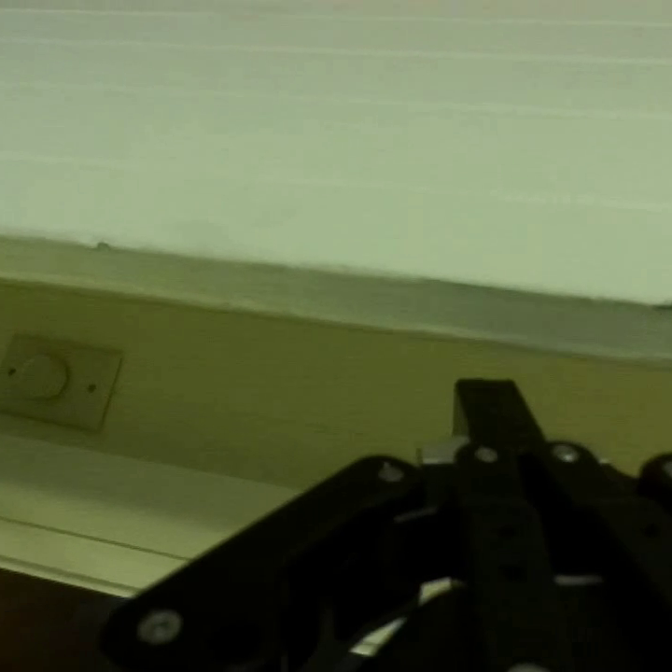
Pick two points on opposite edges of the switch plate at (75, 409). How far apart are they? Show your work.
True span ~ 7.0 cm
Opposite edges: (47, 421), (63, 341)
Span in pixels = sqrt((63 - 47)**2 + (421 - 341)**2) = 82 px
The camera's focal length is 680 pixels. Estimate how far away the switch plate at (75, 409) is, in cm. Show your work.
Depth = focal length * true span / span in pixels = 680 * 7.0 / 82 = 58.0 cm
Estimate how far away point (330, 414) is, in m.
0.527
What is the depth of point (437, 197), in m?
0.192
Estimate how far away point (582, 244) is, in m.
0.173
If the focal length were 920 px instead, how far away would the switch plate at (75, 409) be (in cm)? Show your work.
Depth = focal length * true span / span in pixels = 920 * 7.0 / 82 = 78.5 cm
